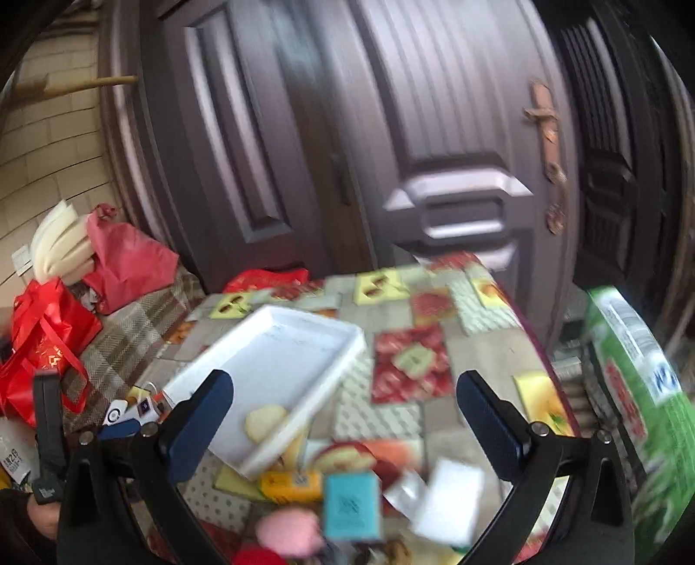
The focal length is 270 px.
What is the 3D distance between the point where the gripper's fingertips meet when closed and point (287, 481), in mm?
193

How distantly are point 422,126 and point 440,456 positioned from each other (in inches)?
31.66

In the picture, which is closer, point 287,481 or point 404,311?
point 287,481

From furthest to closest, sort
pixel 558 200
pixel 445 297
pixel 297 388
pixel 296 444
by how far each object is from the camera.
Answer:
1. pixel 558 200
2. pixel 445 297
3. pixel 297 388
4. pixel 296 444

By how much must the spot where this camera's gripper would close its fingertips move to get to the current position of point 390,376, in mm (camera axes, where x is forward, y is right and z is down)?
(256, 67, 89)

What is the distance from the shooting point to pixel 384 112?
0.66 m

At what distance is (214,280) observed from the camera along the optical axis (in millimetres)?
940

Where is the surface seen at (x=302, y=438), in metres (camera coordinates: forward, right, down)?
(0.325, -0.058, 0.198)

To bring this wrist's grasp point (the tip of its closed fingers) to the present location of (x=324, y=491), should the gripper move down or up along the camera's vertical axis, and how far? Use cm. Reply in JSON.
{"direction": "down", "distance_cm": 16.1}

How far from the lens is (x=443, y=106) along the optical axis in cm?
61.0

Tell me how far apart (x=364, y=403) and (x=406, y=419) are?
68mm

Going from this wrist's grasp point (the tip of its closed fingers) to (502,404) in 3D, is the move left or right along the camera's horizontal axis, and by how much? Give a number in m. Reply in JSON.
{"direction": "right", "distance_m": 0.054}

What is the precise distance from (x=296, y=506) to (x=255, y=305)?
0.53 meters

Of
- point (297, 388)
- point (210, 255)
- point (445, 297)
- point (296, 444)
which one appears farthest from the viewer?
point (210, 255)

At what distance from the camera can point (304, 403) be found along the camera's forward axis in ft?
1.09

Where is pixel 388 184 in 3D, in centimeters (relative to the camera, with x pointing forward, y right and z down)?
(78.8, 13.5, -34.2)

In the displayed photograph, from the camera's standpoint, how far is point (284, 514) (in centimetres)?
19.7

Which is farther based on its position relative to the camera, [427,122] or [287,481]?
[427,122]

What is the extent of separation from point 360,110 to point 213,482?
0.94 metres

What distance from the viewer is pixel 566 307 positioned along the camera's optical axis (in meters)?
0.84

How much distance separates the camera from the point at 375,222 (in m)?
0.85

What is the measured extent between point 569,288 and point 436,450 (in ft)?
3.23

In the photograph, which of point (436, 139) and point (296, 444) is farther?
point (436, 139)

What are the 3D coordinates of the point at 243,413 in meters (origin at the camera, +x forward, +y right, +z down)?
(0.370, -0.161, 0.190)

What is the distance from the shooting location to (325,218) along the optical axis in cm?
73.9

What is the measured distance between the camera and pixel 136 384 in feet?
1.55

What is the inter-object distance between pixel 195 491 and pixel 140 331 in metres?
0.55
